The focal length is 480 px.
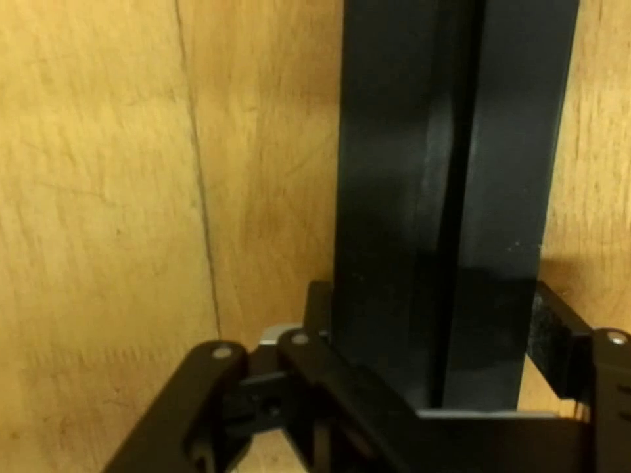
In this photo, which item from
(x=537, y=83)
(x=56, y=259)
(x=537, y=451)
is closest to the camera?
(x=537, y=451)

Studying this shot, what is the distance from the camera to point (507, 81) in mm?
129

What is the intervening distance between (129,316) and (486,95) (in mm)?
139

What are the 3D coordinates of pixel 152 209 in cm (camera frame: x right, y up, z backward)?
(-5.4, 0.9, -16.5)

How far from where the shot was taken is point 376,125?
5.29 inches

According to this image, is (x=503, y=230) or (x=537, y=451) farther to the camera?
(x=503, y=230)

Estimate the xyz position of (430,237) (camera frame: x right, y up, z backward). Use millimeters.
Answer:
(37, 0, -151)

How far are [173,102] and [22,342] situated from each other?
0.104m

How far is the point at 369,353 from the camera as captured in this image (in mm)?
153

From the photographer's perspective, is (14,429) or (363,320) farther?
(14,429)

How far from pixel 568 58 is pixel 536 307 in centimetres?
7.3

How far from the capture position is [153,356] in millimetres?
178

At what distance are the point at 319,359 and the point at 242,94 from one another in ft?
0.291

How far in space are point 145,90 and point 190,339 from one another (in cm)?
8.6

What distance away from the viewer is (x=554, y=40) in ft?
0.412

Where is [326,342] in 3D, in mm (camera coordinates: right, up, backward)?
(3, -27, -121)

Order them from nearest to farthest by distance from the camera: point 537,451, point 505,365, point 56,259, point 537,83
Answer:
point 537,451
point 537,83
point 505,365
point 56,259

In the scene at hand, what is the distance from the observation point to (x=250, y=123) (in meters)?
0.156

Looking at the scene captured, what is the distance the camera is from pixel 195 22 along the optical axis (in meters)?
0.150

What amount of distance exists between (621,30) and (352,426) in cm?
14.1

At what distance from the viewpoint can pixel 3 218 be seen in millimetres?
168

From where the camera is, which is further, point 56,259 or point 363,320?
point 56,259

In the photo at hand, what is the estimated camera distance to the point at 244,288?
0.170m
